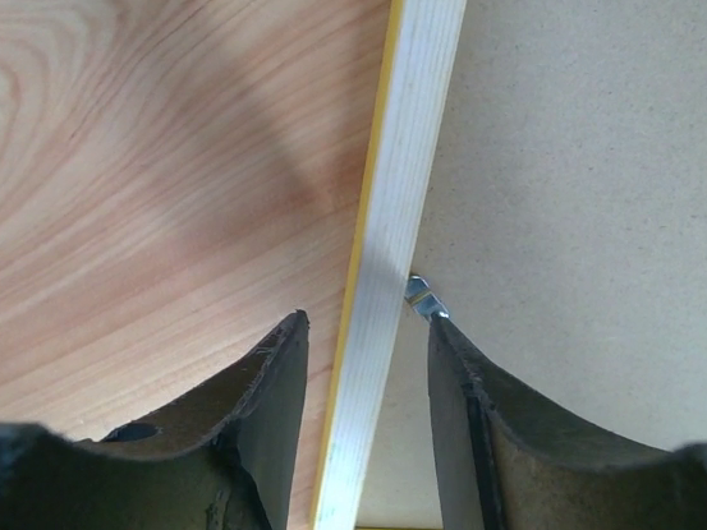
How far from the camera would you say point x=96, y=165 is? 0.158 m
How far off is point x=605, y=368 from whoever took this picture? 0.201 m
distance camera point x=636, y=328 0.193 m
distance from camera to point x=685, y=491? 0.034 m
